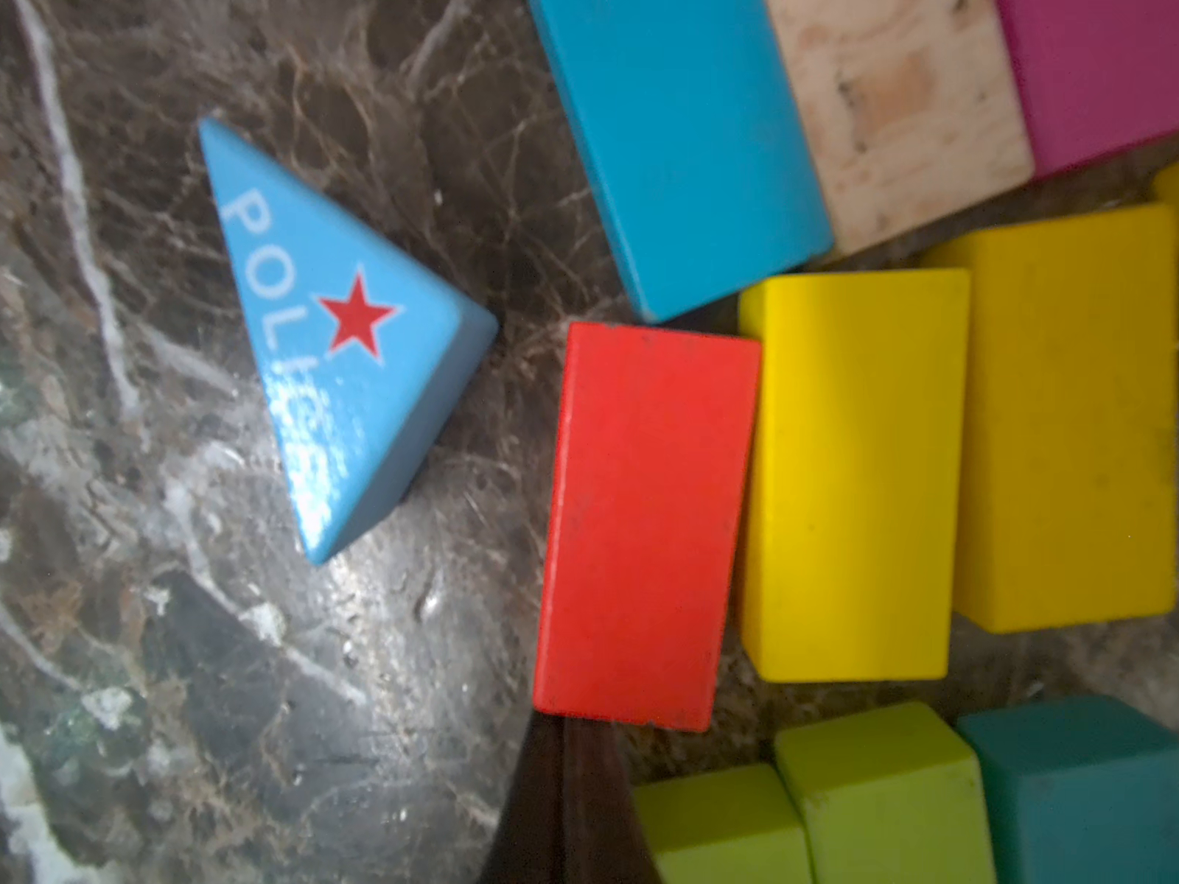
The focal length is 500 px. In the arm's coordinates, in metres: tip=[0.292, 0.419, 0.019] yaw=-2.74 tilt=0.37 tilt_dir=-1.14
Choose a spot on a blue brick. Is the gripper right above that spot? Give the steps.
Blue brick: at (681, 145)
Spot straight below the gripper: (570, 709)
Gap right in the picture ~ 0.015 m
Gap up in the picture ~ 0.092 m
Picture right, in the arm's axes = (cos(yaw), sin(yaw)) = (cos(-2.74), sin(-2.74)) = (-0.920, -0.391)
Picture up, in the arm's axes = (-sin(yaw), cos(yaw)) = (0.391, -0.920)
Move = gap right * picture right + gap up * picture up = 0.015 * (-0.920, -0.391) + 0.092 * (0.391, -0.920) = (0.022, -0.091) m
Target = tip + move = (0.292, 0.419) + (0.022, -0.091) = (0.314, 0.328) m
Length of the move = sqrt(0.022**2 + (-0.091)**2) = 0.094 m
Lined up (within 0.02 m)? 0.094 >= 0.02, so no
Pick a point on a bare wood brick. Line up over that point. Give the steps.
Bare wood brick: at (903, 116)
Spot straight below the gripper: (570, 709)
Gap right in the picture ~ 0.046 m
Gap up in the picture ~ 0.097 m
Picture right, in the arm's axes = (cos(yaw), sin(yaw)) = (cos(-2.74), sin(-2.74)) = (-0.920, -0.391)
Picture up, in the arm's axes = (-sin(yaw), cos(yaw)) = (0.391, -0.920)
Move = gap right * picture right + gap up * picture up = 0.046 * (-0.920, -0.391) + 0.097 * (0.391, -0.920) = (-0.004, -0.107) m
Target = tip + move = (0.292, 0.419) + (-0.004, -0.107) = (0.288, 0.312) m
Length of the move = sqrt((-0.004)**2 + (-0.107)**2) = 0.107 m
Lined up to begin with (within 0.02 m)? 0.107 >= 0.02, so no
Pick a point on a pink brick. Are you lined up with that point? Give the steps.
Pink brick: at (1116, 68)
Spot straight below the gripper: (570, 709)
Gap right in the picture ~ 0.075 m
Gap up in the picture ~ 0.102 m
Picture right, in the arm's axes = (cos(yaw), sin(yaw)) = (cos(-2.74), sin(-2.74)) = (-0.920, -0.391)
Picture up, in the arm's axes = (-sin(yaw), cos(yaw)) = (0.391, -0.920)
Move = gap right * picture right + gap up * picture up = 0.075 * (-0.920, -0.391) + 0.102 * (0.391, -0.920) = (-0.029, -0.123) m
Target = tip + move = (0.292, 0.419) + (-0.029, -0.123) = (0.263, 0.296) m
Length of the move = sqrt((-0.029)**2 + (-0.123)**2) = 0.126 m
Lined up (within 0.02 m)? 0.126 >= 0.02, so no
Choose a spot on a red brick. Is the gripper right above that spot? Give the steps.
Red brick: at (645, 528)
Spot straight below the gripper: (570, 709)
Gap right in the picture ~ 0.011 m
Gap up in the picture ~ 0.040 m
Picture right, in the arm's axes = (cos(yaw), sin(yaw)) = (cos(-2.74), sin(-2.74)) = (-0.920, -0.391)
Picture up, in the arm's axes = (-sin(yaw), cos(yaw)) = (0.391, -0.920)
Move = gap right * picture right + gap up * picture up = 0.011 * (-0.920, -0.391) + 0.040 * (0.391, -0.920) = (0.006, -0.041) m
Target = tip + move = (0.292, 0.419) + (0.006, -0.041) = (0.298, 0.378) m
Length of the move = sqrt(0.006**2 + (-0.041)**2) = 0.041 m
Lined up (within 0.02 m)? 0.041 >= 0.02, so no
